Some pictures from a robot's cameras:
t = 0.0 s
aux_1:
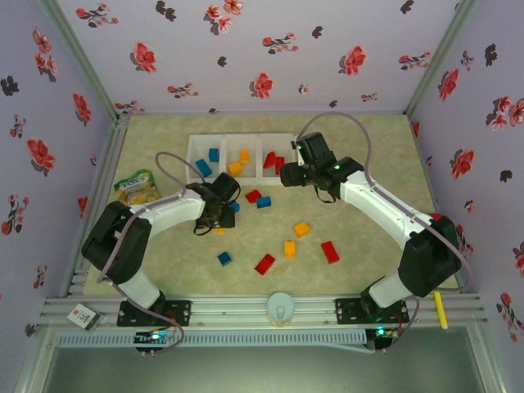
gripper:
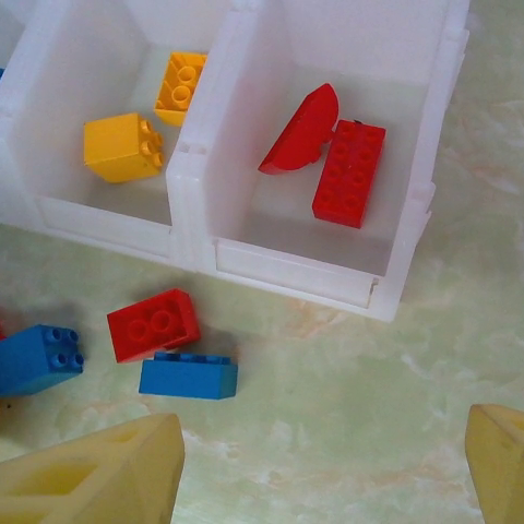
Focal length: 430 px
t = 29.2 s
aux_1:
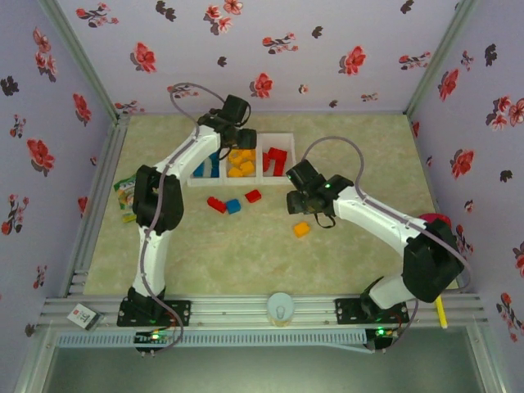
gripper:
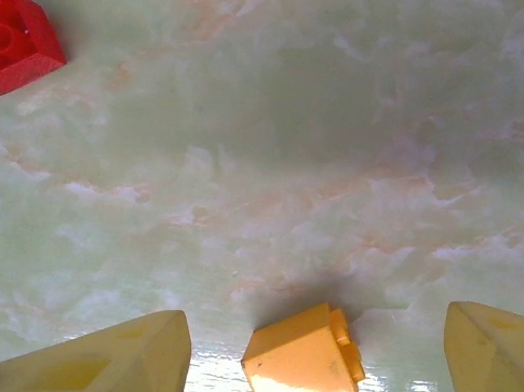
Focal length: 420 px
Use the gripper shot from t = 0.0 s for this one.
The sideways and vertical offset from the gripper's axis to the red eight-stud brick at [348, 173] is 19 millimeters to the right and 12 millimeters up.
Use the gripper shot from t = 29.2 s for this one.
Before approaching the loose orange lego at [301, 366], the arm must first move 5 millimeters to the left and 70 millimeters down.
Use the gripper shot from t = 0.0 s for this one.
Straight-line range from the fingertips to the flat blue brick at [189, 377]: 166 millimeters.
